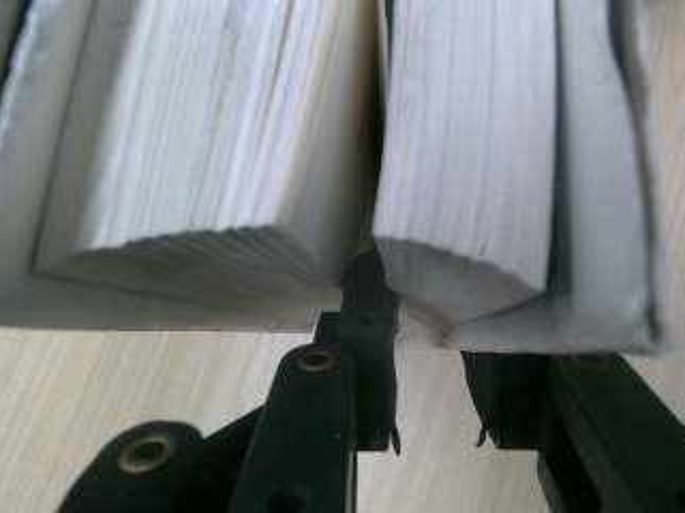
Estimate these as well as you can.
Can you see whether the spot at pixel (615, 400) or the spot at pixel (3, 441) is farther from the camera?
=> The spot at pixel (3, 441).
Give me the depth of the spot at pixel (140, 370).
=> 26.9 centimetres.
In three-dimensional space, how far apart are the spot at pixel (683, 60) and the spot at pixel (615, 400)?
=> 25.0 centimetres.
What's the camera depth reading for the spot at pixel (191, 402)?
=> 25.9 centimetres.
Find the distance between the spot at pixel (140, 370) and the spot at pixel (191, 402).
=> 3.6 centimetres.
